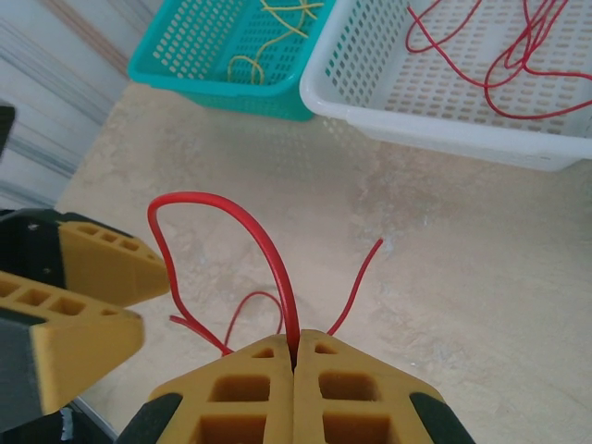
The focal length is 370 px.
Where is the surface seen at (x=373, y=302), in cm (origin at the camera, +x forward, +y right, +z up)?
(34.8, 7.6, -7.9)

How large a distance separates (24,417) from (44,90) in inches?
25.17

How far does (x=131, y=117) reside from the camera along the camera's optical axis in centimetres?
60.5

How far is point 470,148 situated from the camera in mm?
327

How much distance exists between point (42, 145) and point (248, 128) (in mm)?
394

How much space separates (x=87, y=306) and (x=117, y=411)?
1.171 feet

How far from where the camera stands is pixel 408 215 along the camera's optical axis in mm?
364

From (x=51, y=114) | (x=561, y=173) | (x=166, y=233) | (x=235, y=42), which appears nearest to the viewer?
(x=561, y=173)

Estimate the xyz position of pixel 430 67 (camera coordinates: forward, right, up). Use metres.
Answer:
(0.405, 0.153, 0.171)

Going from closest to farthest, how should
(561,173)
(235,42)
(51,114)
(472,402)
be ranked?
(472,402) → (561,173) → (235,42) → (51,114)

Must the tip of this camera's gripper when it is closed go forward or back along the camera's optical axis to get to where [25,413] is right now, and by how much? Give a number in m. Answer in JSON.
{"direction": "forward", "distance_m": 0.033}

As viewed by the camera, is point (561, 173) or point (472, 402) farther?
point (561, 173)

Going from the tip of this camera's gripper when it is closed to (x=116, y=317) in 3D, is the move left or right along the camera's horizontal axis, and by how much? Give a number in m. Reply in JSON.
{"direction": "left", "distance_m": 0.070}

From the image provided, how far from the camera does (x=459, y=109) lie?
374 mm

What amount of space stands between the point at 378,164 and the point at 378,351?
0.19 metres

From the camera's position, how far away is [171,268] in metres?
0.20

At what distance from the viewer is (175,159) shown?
52.7 cm

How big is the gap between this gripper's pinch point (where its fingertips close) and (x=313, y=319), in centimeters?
28.0

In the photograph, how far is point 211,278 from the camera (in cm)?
43.0

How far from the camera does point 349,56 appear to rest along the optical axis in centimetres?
37.0

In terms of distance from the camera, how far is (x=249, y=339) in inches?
15.12

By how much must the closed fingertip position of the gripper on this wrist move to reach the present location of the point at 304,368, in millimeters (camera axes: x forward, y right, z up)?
(-22, 1, 4)

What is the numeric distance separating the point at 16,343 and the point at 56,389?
0.02 m

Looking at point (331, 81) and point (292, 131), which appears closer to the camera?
point (331, 81)

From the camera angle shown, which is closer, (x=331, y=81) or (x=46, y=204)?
(x=331, y=81)

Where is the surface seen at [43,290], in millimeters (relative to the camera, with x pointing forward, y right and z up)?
(138, -96, -27)

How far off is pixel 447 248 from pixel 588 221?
11.3 centimetres
